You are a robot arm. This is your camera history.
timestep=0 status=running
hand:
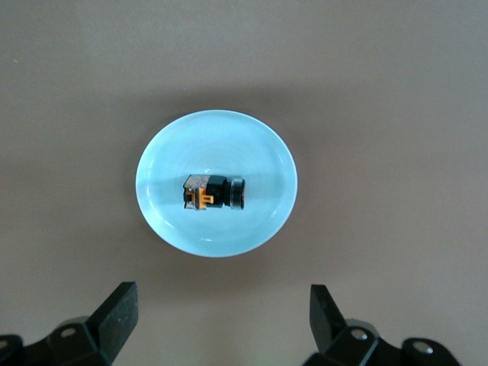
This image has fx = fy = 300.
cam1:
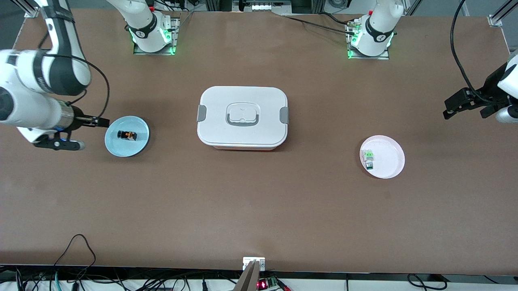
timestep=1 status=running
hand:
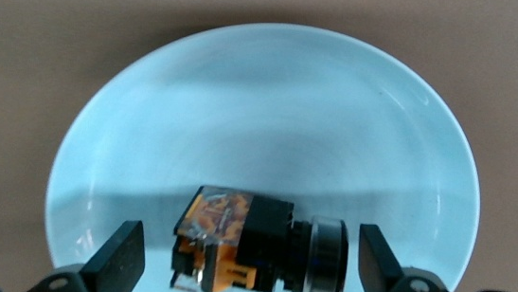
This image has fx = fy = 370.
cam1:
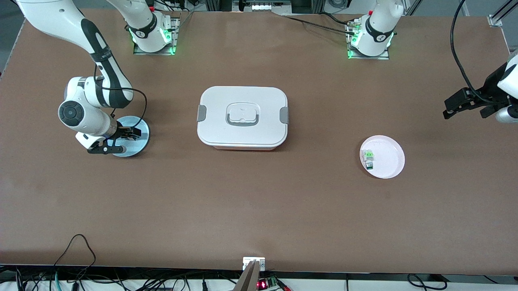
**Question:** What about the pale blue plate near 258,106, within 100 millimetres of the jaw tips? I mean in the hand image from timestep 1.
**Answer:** yes

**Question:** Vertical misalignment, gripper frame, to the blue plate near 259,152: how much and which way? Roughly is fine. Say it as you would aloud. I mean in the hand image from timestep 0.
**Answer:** up: seventy-five millimetres

